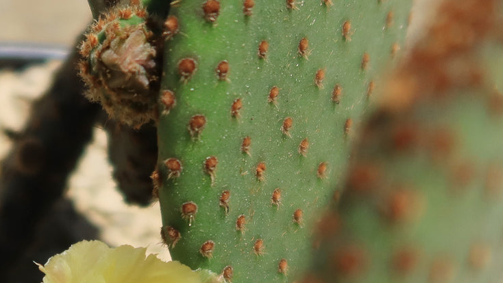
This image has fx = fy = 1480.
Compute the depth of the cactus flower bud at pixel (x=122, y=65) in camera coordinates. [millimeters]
Its depth is about 286mm.

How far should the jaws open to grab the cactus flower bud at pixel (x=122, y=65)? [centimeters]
Around 1.5cm across.

